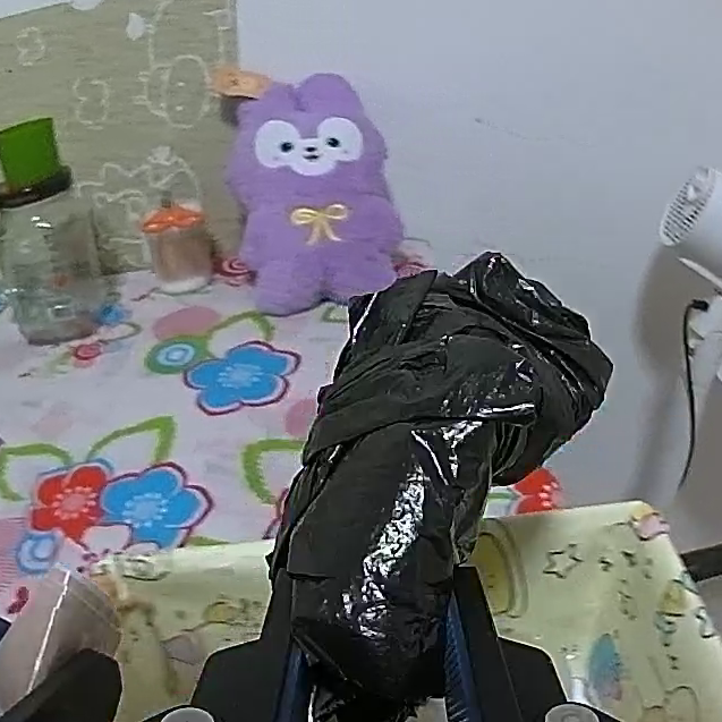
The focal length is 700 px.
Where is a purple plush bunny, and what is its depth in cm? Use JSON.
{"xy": [307, 161], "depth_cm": 55.4}
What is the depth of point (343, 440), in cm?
12.0
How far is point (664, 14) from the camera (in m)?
0.610
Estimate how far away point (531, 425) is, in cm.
11.3
